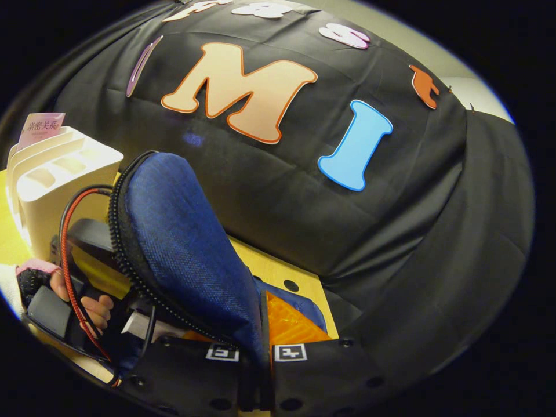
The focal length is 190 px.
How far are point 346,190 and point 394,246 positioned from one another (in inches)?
12.07

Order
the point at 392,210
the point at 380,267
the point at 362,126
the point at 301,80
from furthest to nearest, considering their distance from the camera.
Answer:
the point at 380,267
the point at 392,210
the point at 362,126
the point at 301,80

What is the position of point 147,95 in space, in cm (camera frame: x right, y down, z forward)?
(-37.9, -39.7, 35.2)

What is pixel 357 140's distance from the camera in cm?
43.7

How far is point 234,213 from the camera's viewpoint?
505mm

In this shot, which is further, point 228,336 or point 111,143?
point 111,143

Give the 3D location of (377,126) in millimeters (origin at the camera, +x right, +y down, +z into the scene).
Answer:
(289, -265, 426)

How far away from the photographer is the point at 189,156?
443 millimetres

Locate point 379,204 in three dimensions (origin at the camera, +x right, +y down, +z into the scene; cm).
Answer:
(30.5, -1.6, 49.6)

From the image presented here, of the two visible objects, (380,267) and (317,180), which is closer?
(317,180)

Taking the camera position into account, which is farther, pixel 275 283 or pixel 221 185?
pixel 221 185

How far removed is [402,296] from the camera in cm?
51.2

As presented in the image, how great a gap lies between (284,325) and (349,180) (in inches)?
17.98

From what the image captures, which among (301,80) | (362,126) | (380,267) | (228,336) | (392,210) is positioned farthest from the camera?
(380,267)

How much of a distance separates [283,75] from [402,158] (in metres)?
0.430

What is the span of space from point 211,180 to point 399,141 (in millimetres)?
570

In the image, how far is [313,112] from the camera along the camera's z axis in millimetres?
413

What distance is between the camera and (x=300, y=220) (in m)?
0.508

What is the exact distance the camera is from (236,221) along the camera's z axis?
0.512 metres

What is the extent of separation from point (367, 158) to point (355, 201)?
0.143 m

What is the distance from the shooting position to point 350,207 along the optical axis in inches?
19.54

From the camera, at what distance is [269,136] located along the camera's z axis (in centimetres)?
43.2

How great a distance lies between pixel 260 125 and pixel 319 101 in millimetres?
174
